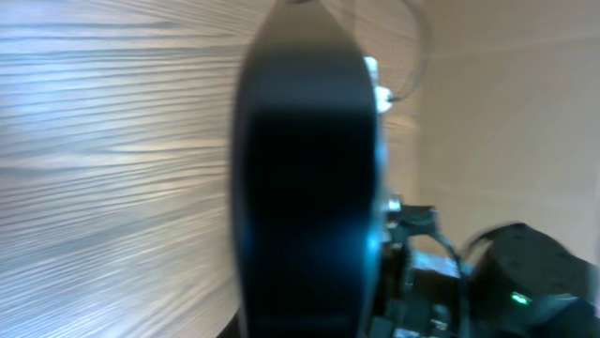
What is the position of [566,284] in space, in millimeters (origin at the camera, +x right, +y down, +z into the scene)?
(179, 78, 203)

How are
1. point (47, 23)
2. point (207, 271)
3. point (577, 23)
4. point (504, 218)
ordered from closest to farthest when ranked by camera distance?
point (47, 23)
point (207, 271)
point (577, 23)
point (504, 218)

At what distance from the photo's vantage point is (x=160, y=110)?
304mm

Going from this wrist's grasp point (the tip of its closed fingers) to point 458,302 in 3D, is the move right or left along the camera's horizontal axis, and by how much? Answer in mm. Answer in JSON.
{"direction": "right", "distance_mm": 136}

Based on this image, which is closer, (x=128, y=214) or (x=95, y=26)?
(x=95, y=26)

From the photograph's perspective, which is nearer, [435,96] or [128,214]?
[128,214]

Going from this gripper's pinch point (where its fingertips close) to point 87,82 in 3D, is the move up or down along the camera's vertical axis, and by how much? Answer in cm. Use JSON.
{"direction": "up", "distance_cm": 10.7}

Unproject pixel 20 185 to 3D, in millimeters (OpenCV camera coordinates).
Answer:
(-210, 12, 225)

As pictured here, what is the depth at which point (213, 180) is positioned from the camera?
0.36 m

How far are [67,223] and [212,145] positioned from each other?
0.16 meters

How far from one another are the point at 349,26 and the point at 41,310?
581 mm

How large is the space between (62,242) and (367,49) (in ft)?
1.94

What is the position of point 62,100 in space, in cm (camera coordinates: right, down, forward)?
(-19.1, -5.5, 24.1)

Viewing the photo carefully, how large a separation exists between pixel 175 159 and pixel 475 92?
811 millimetres

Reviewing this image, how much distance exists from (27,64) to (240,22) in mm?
222

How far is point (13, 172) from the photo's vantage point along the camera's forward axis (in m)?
0.22

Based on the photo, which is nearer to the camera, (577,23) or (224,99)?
(224,99)

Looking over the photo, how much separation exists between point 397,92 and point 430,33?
24.8 cm

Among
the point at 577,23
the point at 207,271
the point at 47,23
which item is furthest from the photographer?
the point at 577,23

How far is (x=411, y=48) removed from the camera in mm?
818

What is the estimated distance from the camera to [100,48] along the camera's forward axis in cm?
25.9

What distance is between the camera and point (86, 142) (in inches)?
10.09

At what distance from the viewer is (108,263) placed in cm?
27.6

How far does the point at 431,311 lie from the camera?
25.9 cm

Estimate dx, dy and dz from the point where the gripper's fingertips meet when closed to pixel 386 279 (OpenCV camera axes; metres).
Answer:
(0.077, 0.063, 0.174)

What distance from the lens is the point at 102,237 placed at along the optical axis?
0.889 feet

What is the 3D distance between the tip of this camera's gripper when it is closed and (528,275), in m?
0.20
